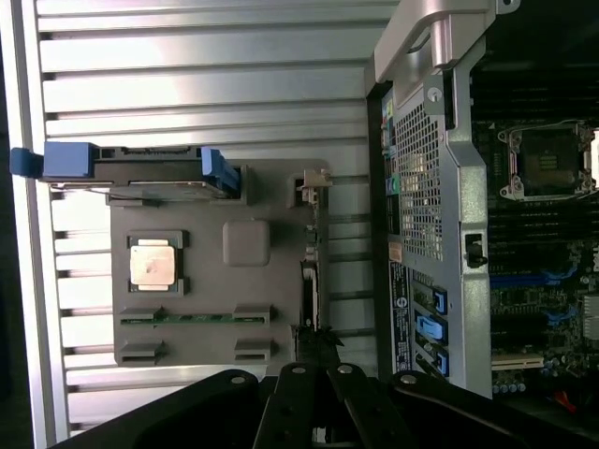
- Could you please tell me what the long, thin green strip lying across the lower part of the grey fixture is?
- A computer memory module
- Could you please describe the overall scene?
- A grey fixture holding computer parts sits on a ribbed silver surface. To its right is an open metal computer chassis with its circuit board visible. Dark gripper parts reach in from the bottom of the view.
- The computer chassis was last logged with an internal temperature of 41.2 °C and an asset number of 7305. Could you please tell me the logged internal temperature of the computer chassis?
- 41.2 °C
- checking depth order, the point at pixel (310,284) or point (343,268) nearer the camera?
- the point at pixel (310,284)
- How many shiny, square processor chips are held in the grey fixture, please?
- One
